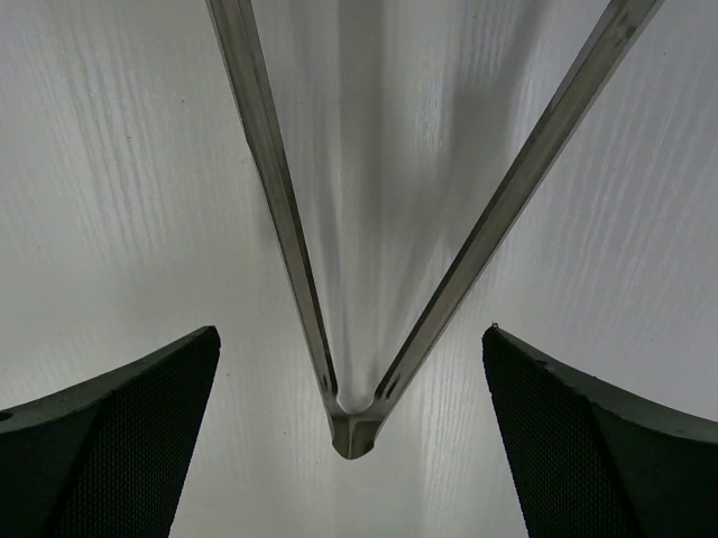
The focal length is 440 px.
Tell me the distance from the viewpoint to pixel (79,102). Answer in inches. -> 6.1 in
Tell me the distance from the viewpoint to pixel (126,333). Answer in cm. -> 20.6 cm
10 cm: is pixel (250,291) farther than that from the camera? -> yep
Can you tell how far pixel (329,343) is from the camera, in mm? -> 201 mm
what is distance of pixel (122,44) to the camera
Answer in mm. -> 144 mm
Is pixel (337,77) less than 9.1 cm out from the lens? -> nope
